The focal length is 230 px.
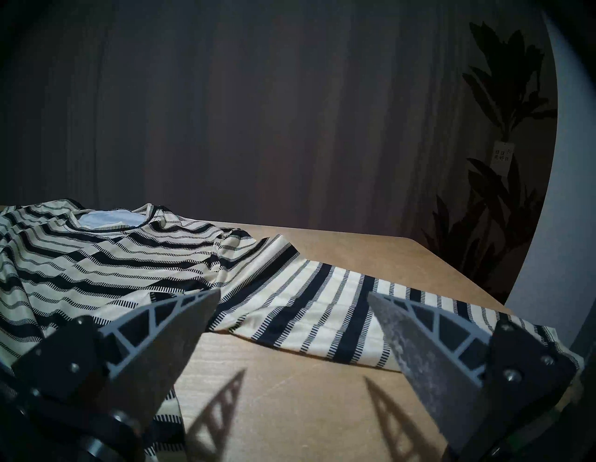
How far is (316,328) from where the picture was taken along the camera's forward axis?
180mm

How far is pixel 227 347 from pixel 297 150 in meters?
0.90

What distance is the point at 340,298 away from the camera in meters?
0.24

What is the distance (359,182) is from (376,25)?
0.68 metres

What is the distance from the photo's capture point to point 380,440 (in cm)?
10.5

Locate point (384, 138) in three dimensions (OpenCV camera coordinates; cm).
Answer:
(39.0, -39.7, 94.8)

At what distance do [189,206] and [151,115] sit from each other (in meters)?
0.41

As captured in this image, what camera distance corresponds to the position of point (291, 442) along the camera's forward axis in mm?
103

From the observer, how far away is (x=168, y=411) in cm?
10.3

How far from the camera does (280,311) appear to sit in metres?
0.19

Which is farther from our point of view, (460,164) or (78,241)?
(460,164)

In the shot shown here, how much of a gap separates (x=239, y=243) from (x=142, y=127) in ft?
2.88

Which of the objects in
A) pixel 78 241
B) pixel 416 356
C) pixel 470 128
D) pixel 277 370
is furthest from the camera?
pixel 470 128

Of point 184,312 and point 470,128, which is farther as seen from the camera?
point 470,128

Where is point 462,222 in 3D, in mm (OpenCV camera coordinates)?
(707, -27, 883)

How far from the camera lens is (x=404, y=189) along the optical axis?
1029 millimetres

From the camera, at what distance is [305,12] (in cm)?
76.2

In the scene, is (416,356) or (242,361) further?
(242,361)

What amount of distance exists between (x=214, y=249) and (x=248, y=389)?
0.618 ft

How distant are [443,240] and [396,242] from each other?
673 millimetres

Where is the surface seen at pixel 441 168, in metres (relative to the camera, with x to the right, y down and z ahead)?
(0.704, -0.290, 1.010)

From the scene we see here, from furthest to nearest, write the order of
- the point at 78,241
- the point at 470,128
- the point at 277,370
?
1. the point at 470,128
2. the point at 78,241
3. the point at 277,370

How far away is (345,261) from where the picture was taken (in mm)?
327
